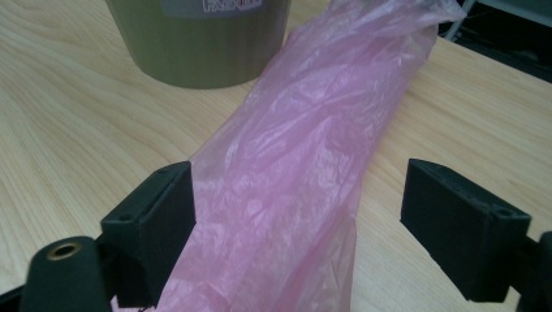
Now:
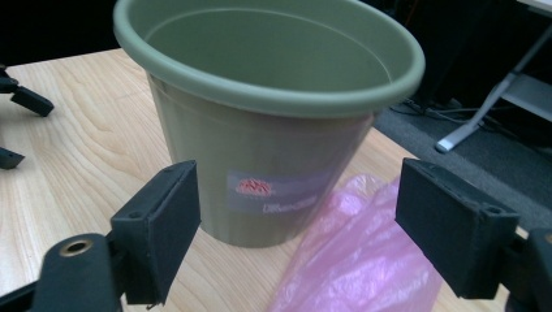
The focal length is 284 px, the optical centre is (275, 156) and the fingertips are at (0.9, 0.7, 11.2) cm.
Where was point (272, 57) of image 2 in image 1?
out of view
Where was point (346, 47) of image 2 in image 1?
out of view
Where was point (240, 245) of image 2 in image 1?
[197, 87]
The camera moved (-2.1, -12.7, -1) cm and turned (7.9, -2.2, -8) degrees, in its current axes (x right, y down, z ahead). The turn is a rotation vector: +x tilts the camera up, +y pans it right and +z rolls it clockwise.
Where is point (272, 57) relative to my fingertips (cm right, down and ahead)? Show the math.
In image 1: out of view, so can't triangulate
Depth by eye ≈ 29.9 cm
Right of the camera = (x - centre x) × depth / focal length = (272 - 275) × 29.9 / 284 = -0.3 cm
Down from the camera = (y - centre y) × depth / focal length = (57 - 156) × 29.9 / 284 = -10.4 cm
From the fingertips = (right, down, depth) - fingertips = (-0.3, -10.4, 29.9) - (0.9, 0.7, 11.2) = (-1.2, -11.1, 18.7) cm
Would closing now pinch that exact spot? no
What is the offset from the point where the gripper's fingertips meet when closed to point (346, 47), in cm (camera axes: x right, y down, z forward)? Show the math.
In image 1: out of view, so can't triangulate
Depth by eye ≈ 26.8 cm
Right of the camera = (x - centre x) × depth / focal length = (346 - 275) × 26.8 / 284 = 6.7 cm
Down from the camera = (y - centre y) × depth / focal length = (47 - 156) × 26.8 / 284 = -10.3 cm
From the fingertips = (right, down, depth) - fingertips = (6.7, -10.3, 26.8) - (0.9, 0.7, 11.2) = (5.8, -11.0, 15.6) cm
Would closing now pinch that exact spot? no
